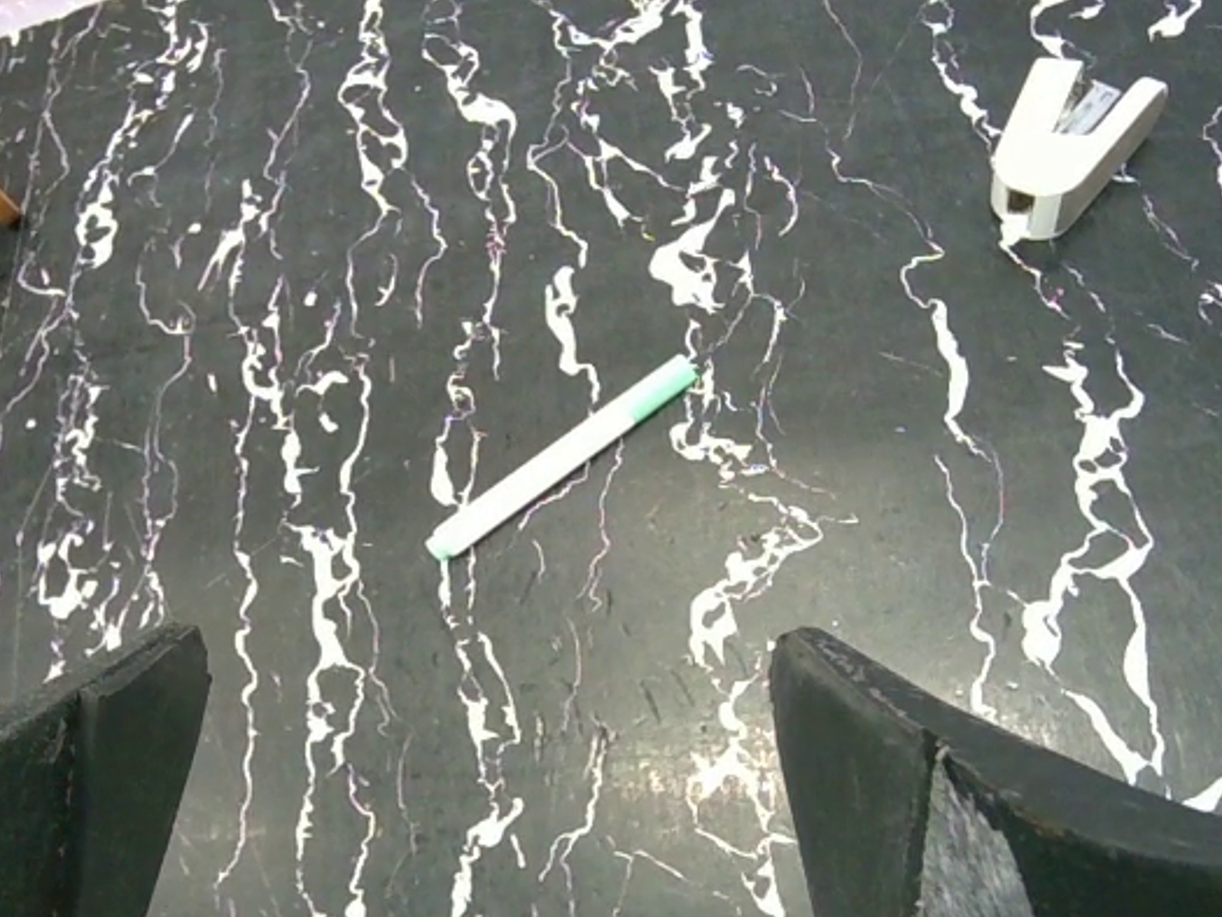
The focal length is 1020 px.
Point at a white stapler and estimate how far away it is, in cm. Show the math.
Pixel: (1080, 127)
Opposite edges: (1006, 127), (1112, 176)
Size in pixels = √((1112 − 1006)² + (176 − 127)²) = 117 px
Actual size ≈ 4.0 cm
Distance = focal length × actual size / size in pixels = 1020 × 4.0 / 117 = 34.9 cm
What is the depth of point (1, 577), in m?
0.463
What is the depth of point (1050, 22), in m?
0.403
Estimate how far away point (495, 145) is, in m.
0.467
